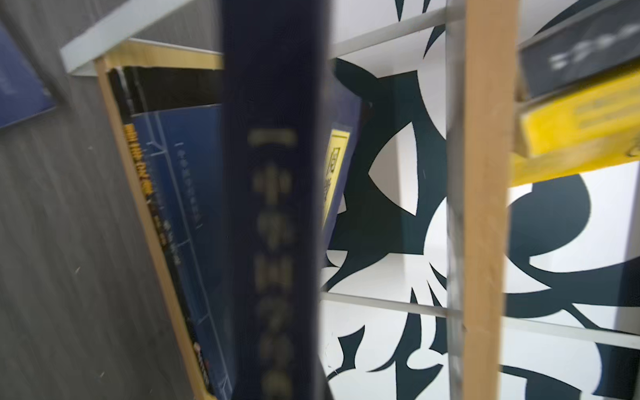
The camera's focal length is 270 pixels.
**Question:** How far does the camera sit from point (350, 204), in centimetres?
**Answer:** Somewhere near 41.1 cm.

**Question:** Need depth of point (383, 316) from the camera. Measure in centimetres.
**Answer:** Somewhere near 45.4 cm.

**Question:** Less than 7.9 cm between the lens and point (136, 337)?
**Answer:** No.

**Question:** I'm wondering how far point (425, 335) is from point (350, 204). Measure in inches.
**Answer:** approx 8.9 in

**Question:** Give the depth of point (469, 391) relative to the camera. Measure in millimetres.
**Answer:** 106 mm or so.

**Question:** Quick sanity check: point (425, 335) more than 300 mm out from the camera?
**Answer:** Yes.

